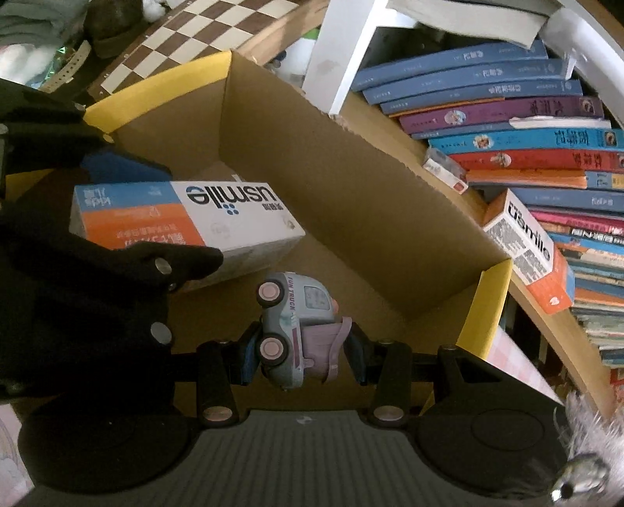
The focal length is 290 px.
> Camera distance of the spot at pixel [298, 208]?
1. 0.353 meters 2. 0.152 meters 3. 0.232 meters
3
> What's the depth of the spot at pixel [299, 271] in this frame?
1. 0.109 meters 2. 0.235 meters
2
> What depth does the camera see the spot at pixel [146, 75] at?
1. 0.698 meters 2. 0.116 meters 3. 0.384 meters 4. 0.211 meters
4
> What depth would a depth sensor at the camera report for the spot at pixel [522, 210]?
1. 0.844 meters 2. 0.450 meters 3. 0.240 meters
3
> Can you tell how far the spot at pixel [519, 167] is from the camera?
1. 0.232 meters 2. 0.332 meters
1
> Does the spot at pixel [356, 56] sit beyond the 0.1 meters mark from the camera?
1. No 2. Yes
2
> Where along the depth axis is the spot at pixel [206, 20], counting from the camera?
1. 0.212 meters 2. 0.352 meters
1
